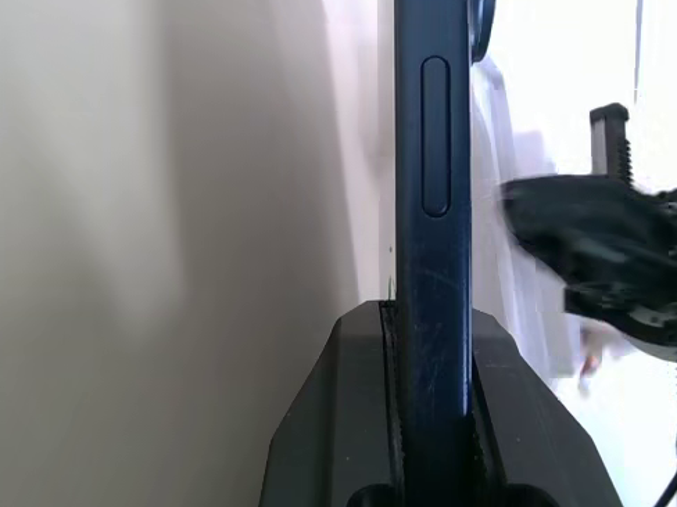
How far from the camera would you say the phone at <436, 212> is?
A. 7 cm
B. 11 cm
A.
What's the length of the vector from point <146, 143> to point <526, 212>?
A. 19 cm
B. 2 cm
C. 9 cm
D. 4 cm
C.
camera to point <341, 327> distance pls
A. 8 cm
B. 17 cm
A.
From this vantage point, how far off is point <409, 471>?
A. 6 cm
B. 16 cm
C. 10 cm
A.
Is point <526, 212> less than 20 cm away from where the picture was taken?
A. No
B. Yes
B.
